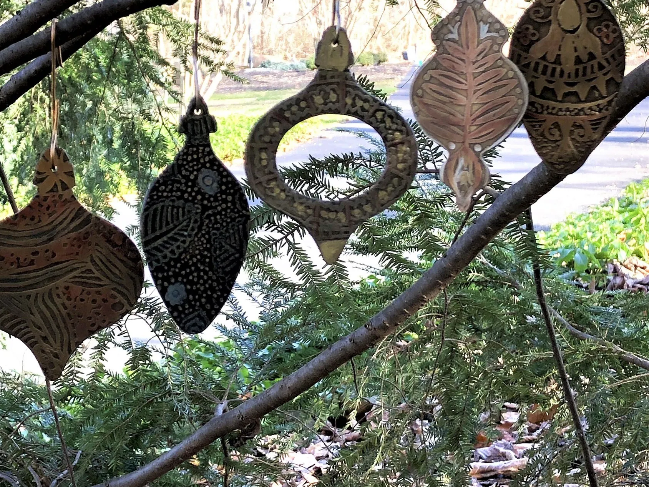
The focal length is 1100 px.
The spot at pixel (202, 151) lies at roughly 0.452 meters from the camera.
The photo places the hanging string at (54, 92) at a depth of 0.435 meters.
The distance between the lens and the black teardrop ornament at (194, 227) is 0.459 meters.
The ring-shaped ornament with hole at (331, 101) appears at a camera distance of 0.441 meters.
